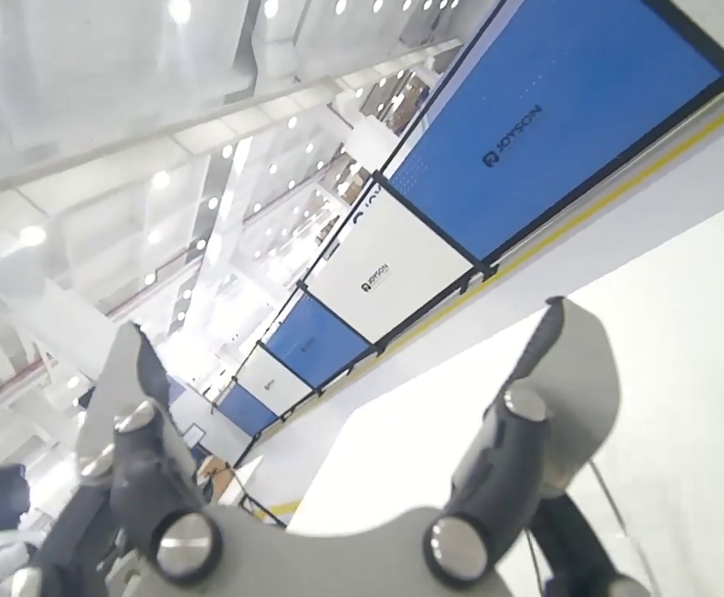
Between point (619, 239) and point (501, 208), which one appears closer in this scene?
point (619, 239)

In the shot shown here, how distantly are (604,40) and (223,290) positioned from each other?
18.086 feet

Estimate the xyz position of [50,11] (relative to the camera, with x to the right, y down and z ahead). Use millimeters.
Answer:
(-3465, -3192, 3692)

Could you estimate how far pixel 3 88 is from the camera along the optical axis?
378.8 cm

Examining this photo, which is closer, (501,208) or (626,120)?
(626,120)

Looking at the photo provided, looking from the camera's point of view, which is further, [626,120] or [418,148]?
[418,148]

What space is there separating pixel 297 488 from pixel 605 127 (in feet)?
9.206

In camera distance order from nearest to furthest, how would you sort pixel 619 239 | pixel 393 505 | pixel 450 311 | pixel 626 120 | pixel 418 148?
pixel 393 505
pixel 619 239
pixel 626 120
pixel 418 148
pixel 450 311

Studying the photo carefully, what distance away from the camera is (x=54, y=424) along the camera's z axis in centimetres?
526.2

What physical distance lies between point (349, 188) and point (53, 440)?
6.634 m

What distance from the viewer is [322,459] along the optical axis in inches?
95.69

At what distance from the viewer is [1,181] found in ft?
14.166

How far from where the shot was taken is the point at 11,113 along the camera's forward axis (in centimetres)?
398.2

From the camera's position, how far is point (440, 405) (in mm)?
536

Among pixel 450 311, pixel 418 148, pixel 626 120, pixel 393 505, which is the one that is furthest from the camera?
pixel 450 311

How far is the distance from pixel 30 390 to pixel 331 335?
5.623 meters

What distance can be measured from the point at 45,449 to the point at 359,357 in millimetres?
5736

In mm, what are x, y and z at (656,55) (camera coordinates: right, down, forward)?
(1316, -1088, 1721)

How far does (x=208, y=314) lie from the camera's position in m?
5.883

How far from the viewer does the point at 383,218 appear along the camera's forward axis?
2.672 metres

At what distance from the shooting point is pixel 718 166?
4.700 ft

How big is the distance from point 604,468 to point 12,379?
7.671 m

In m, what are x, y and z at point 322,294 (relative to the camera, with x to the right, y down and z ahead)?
(-0.359, -0.028, 3.294)
